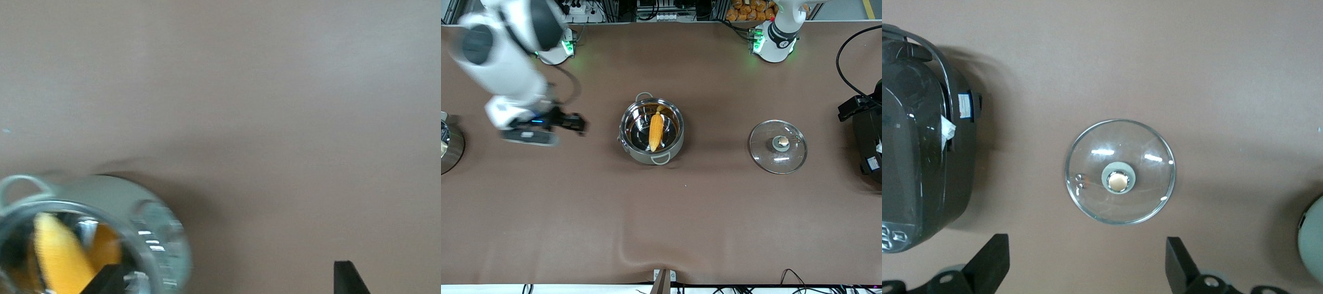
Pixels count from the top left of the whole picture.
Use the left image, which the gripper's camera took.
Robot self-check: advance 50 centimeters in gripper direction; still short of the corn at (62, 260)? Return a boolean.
False
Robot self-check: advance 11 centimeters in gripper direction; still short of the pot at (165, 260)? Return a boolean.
True
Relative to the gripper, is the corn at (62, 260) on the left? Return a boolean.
True
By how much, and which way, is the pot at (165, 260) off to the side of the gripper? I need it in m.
0.095 meters to the left.
